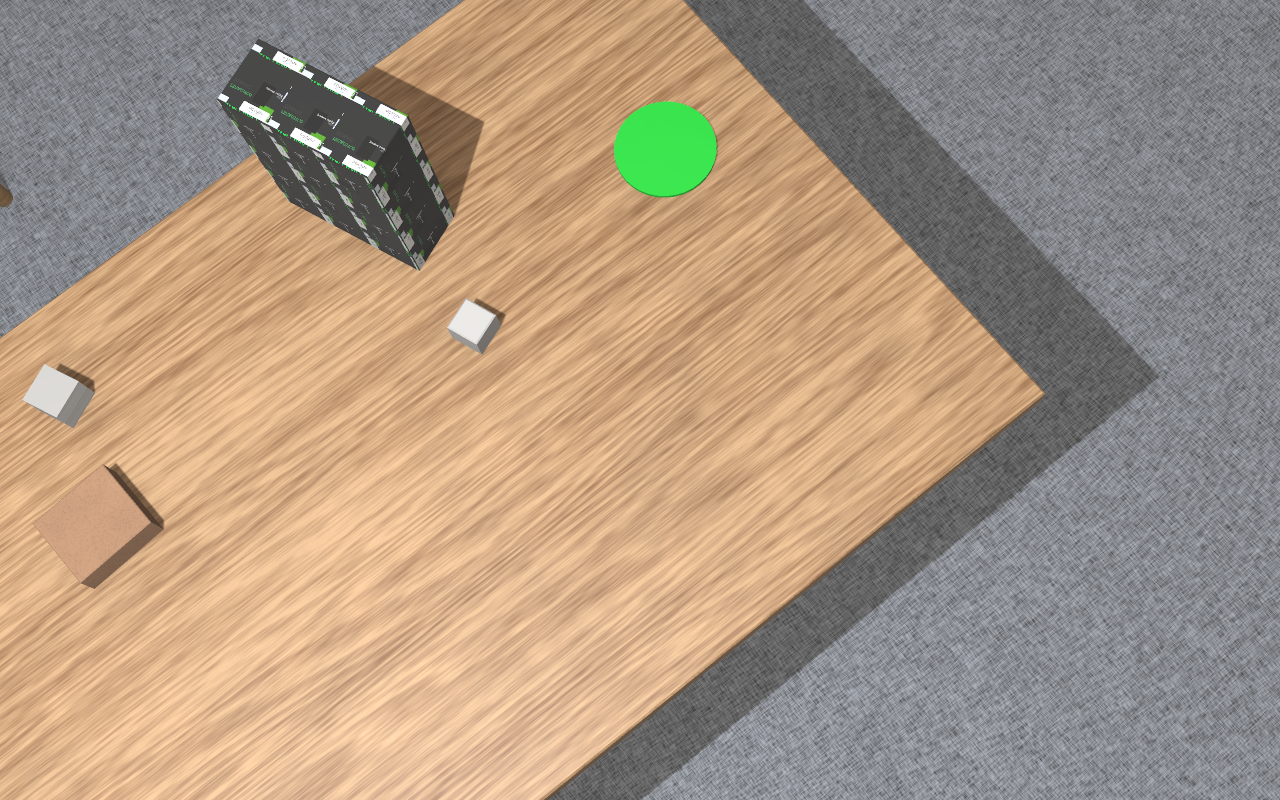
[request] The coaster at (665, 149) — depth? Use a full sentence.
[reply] The coaster at (665, 149) sits 149 centimeters from the camera.
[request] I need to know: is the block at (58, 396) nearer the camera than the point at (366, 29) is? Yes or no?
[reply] yes
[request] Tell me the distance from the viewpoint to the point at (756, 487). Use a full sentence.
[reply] In camera coordinates, the point at (756, 487) has a depth of 140 centimeters.
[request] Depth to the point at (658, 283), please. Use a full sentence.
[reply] From the lens, the point at (658, 283) is about 146 centimeters away.
